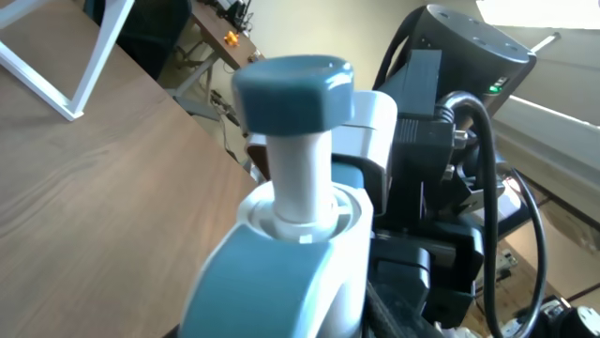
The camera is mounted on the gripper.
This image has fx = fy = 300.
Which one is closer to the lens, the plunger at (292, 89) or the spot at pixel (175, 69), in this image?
The plunger at (292, 89).
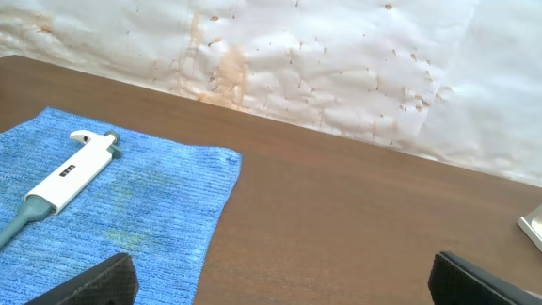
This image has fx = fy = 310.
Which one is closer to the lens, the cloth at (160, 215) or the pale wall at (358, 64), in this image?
The cloth.
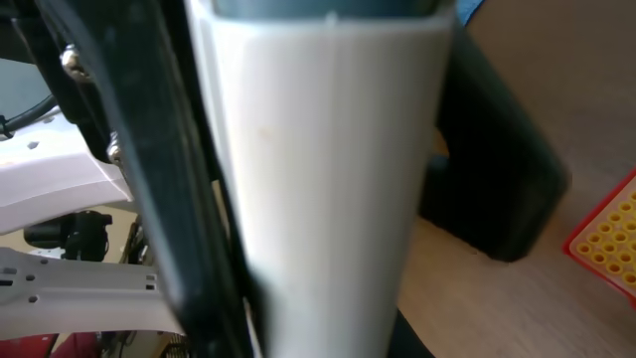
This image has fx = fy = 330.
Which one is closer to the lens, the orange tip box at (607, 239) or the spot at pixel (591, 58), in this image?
The orange tip box at (607, 239).
